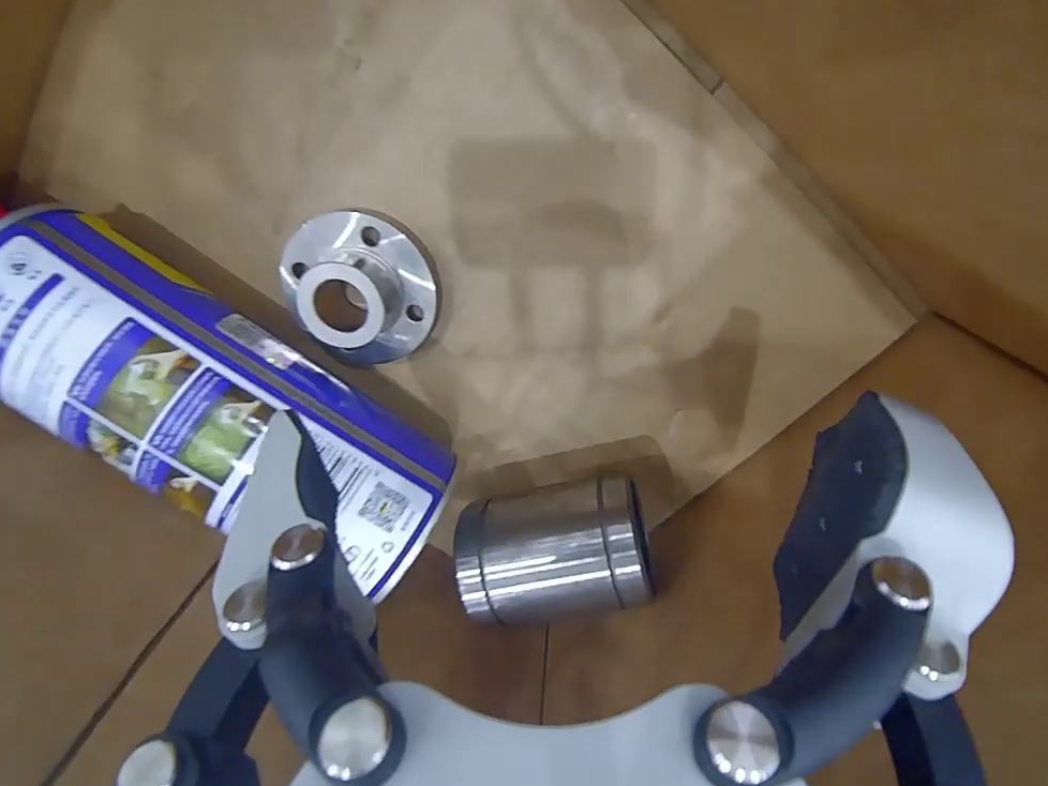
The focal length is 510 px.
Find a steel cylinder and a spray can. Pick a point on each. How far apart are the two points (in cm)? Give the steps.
Steel cylinder: at (550, 550), depth ≈ 18.3 cm
Spray can: at (174, 401), depth ≈ 14.4 cm
Offset in the image plane ≈ 12.0 cm
Depth offset = 18.3 − 14.4 = 3.9 cm
Straight-line distance = √(offset in the image plane² + depth offset²) = √(12.0² + 3.9²) = 12.6 cm
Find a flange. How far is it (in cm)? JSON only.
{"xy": [360, 285], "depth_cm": 16.7}
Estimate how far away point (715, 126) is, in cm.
15.9
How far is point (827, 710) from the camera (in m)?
0.060
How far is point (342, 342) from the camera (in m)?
0.175
